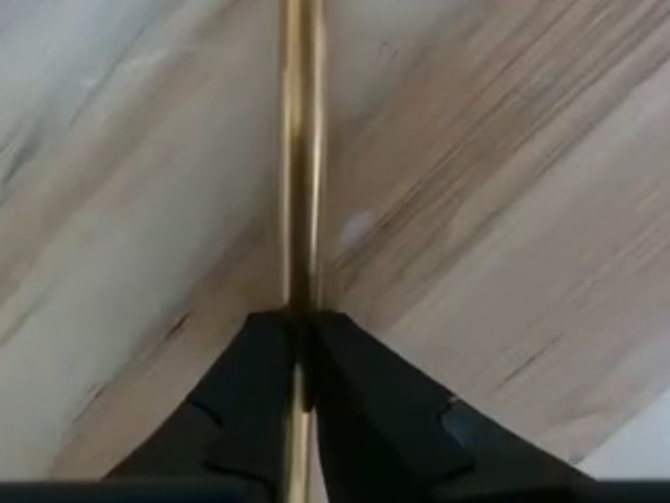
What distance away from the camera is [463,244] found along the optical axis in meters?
0.106

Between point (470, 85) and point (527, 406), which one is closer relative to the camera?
point (470, 85)

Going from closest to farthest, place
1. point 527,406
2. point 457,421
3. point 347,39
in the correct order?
point 457,421, point 347,39, point 527,406

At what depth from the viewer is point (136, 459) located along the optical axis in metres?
0.061

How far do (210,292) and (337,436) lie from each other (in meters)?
0.031

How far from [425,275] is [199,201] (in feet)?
0.118

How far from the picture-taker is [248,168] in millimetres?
97

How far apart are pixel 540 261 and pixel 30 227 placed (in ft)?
0.251

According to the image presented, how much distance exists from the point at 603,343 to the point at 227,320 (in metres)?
0.060

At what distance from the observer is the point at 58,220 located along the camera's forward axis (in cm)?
9.5

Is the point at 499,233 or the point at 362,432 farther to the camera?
the point at 499,233

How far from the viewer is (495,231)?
0.106 meters

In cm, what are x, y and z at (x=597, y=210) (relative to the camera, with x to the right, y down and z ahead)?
(3.8, -0.6, 10.8)

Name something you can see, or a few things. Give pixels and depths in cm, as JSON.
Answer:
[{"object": "slim gold handle", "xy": [299, 72], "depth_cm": 9.2}]

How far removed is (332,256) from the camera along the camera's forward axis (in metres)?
0.104

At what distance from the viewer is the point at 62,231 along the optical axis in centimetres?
9.6

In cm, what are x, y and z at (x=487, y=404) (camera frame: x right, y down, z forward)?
(2.4, 2.5, 11.7)

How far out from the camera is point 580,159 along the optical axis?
0.104m
